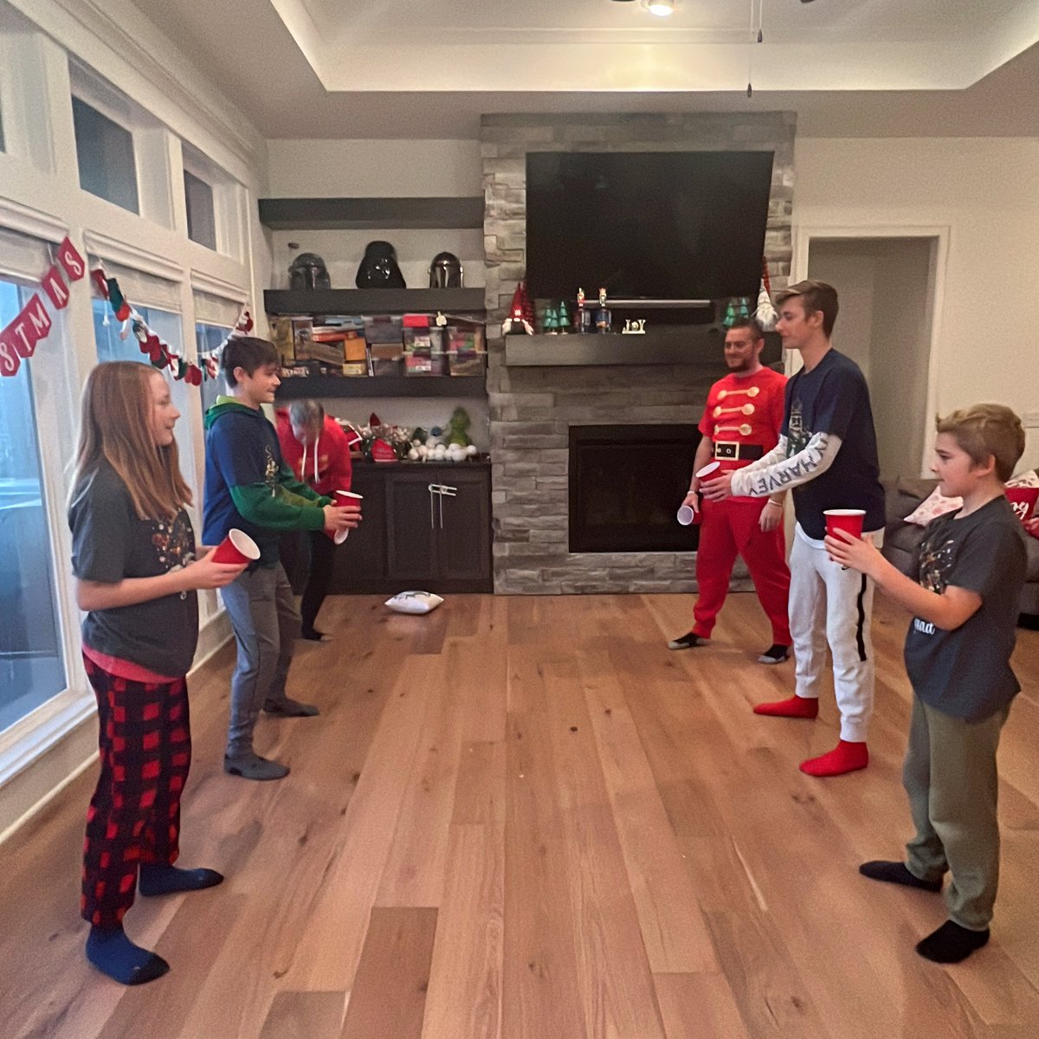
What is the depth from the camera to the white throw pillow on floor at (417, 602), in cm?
450.4
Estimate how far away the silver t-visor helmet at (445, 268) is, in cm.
482.4
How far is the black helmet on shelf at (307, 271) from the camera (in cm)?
483.2
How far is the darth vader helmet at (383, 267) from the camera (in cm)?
480.9
